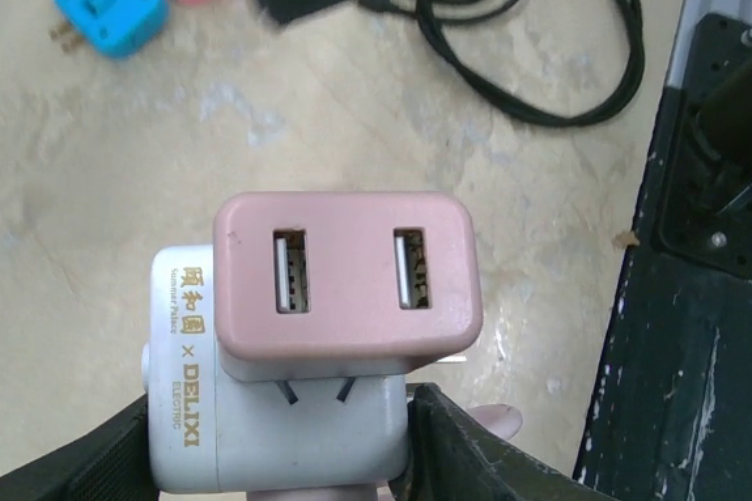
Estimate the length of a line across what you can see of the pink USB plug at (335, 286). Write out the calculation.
Physical size: about 3.9 cm
Edges: (215, 286), (479, 286)
Size in pixels = 479 - 215 = 264 px
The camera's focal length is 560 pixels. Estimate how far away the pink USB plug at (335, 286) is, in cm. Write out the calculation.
Distance from the camera = focal length * physical size / size in pixels = 560 * 3.9 / 264 = 8.3 cm
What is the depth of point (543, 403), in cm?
32.8
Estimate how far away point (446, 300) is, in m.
0.08
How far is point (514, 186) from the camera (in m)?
0.37
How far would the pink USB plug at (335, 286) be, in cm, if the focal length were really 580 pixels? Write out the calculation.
Distance from the camera = focal length * physical size / size in pixels = 580 * 3.9 / 264 = 8.6 cm
